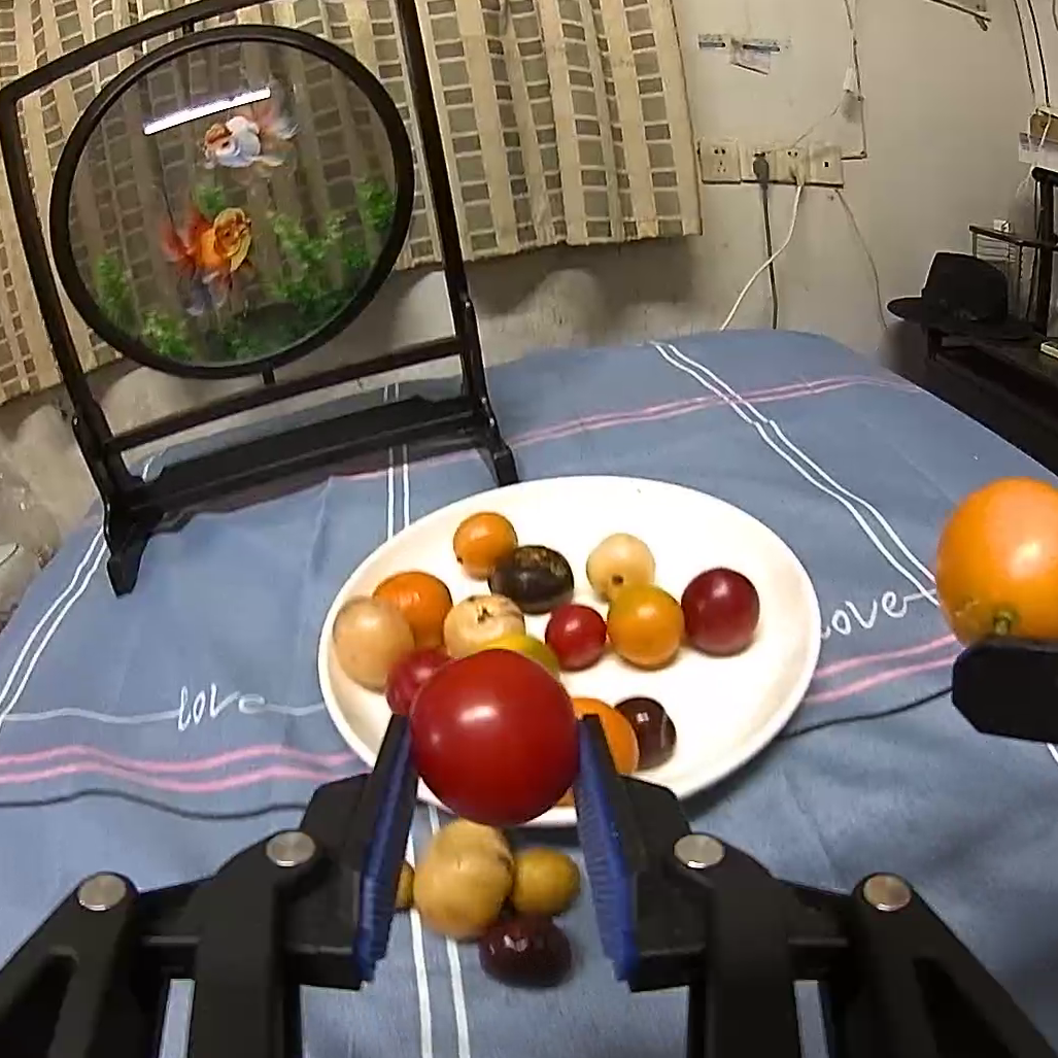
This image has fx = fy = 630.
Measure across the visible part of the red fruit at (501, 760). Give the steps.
Actual size ≈ 3.2 cm
Edge pixels: (469, 655), (521, 823)
Size in the image = √((521 − 469)² + (823 − 655)²) = 176 px
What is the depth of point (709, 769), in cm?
22.2
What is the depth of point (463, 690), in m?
0.11
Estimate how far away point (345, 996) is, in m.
0.19
